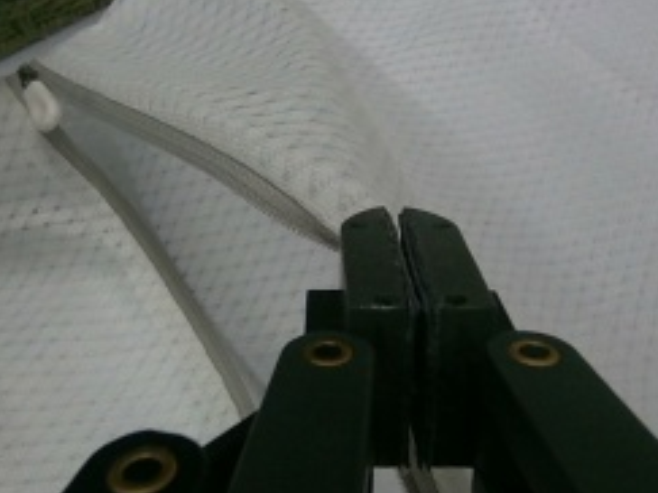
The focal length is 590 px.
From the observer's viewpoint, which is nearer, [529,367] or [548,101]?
[529,367]

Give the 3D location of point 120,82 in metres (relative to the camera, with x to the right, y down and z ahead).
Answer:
(-0.066, -0.052, 0.187)

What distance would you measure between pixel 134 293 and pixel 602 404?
17.7 centimetres

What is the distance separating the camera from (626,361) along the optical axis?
0.187 m

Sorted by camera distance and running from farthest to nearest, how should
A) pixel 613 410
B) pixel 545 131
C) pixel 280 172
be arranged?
pixel 545 131, pixel 280 172, pixel 613 410

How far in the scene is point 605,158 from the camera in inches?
8.64

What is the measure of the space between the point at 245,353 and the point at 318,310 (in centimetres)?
11.2

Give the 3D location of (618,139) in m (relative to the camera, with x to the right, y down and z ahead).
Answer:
(0.112, -0.041, 0.222)

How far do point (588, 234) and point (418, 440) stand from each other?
0.149m

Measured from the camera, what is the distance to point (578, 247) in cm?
20.5

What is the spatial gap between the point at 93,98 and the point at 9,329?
8.6 centimetres

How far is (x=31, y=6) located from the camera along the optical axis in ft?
0.823

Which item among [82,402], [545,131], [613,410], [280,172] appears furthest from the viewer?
[545,131]

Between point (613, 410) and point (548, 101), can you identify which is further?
point (548, 101)

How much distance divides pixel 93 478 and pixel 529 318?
0.166m

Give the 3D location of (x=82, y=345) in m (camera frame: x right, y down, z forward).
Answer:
(-0.084, 0.033, 0.203)

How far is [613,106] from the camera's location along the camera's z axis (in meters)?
0.229

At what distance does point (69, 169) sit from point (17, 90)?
3.0 cm

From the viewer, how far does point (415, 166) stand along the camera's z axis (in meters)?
0.224

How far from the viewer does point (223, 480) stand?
0.202ft

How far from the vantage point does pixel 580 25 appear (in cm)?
24.9

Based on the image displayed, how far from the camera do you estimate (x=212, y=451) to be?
0.214ft
